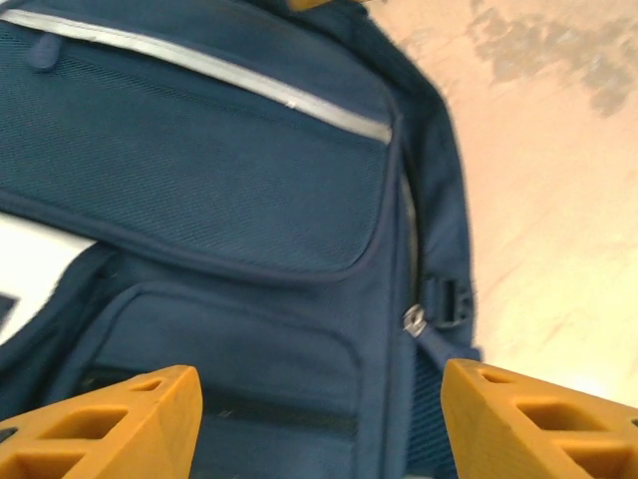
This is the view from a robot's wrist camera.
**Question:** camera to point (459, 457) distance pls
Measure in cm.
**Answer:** approximately 8.5 cm

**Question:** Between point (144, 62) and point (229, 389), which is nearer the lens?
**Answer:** point (229, 389)

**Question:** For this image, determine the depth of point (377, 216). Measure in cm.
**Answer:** approximately 20.0 cm

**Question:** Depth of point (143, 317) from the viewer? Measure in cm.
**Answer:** approximately 16.6 cm

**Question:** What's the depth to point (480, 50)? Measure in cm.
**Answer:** approximately 33.8 cm

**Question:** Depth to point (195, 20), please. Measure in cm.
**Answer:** approximately 20.4 cm

